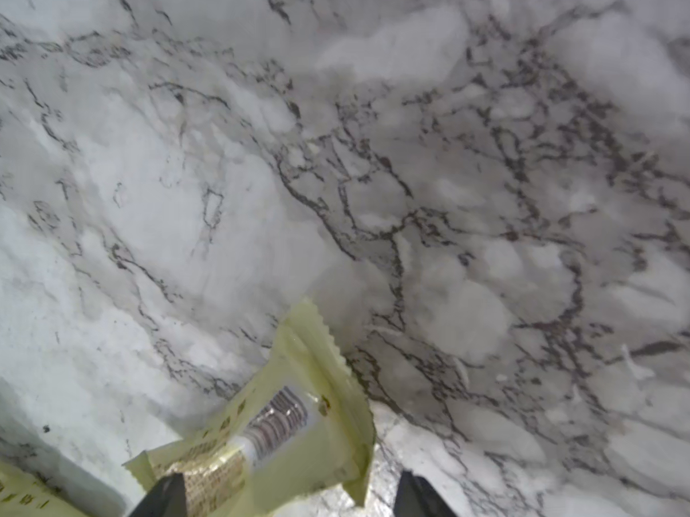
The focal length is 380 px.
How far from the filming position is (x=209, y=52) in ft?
0.387

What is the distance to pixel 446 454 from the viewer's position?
0.383 feet

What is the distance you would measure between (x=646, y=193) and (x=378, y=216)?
0.206 feet

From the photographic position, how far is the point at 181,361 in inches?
5.00

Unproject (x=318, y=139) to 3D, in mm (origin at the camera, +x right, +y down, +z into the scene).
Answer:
(-9, -33, 115)

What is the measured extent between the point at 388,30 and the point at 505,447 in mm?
113

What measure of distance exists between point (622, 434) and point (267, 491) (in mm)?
94

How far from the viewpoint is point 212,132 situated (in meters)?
0.120

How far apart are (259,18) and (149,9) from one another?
3.9cm

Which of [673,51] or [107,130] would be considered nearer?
[673,51]

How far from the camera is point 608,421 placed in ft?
0.362

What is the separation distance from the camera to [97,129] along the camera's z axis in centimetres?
12.5

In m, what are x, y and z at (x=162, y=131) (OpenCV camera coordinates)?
(-0.061, -0.040, 0.122)

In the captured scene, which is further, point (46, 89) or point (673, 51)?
point (46, 89)

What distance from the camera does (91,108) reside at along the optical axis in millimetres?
125

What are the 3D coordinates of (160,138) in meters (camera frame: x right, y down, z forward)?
(-0.062, -0.038, 0.122)

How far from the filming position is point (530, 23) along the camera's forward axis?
10.7cm

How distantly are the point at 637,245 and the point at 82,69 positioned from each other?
174 mm

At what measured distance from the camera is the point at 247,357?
123mm

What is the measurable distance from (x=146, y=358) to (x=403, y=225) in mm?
99
